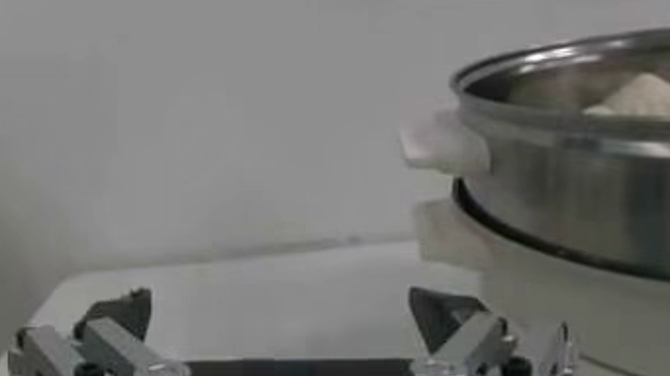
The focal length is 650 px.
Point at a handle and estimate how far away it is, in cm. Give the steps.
Position in the image: (441, 143)
Endpoints: (402, 142), (486, 142)
Size in the image = 486 - 402 = 84 px
True size ≈ 4.8 cm
Depth = focal length × true size / size in the image = 650 × 4.8 / 84 = 37.1 cm
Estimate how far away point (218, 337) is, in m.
0.577
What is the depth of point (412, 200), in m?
0.709
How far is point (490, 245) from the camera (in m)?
0.356
